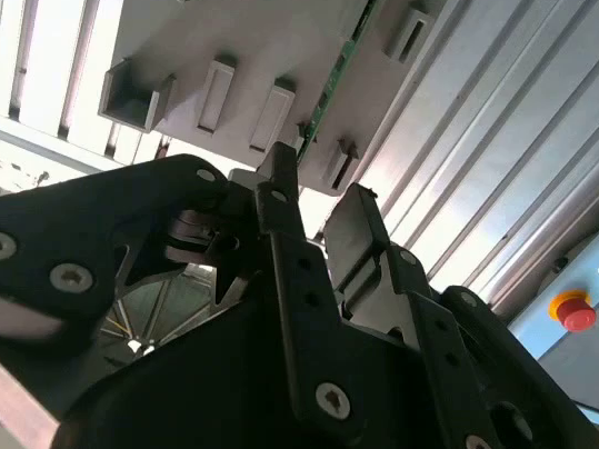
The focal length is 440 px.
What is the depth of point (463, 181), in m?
0.38
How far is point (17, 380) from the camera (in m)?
0.06
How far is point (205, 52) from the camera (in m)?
0.32
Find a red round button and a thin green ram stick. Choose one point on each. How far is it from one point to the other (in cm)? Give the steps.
Red round button: pixel (571, 309), depth: about 37.9 cm
Thin green ram stick: pixel (335, 73), depth: about 32.1 cm
Difference in the image plane: about 28.2 cm
Depth difference = 37.9 - 32.1 = 5.8 cm
Straight-line distance = sqrt(difference in the image plane^2 + depth difference^2) = sqrt(28.2^2 + 5.8^2) = 28.8 cm
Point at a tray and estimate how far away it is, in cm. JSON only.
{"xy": [260, 15], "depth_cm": 30.6}
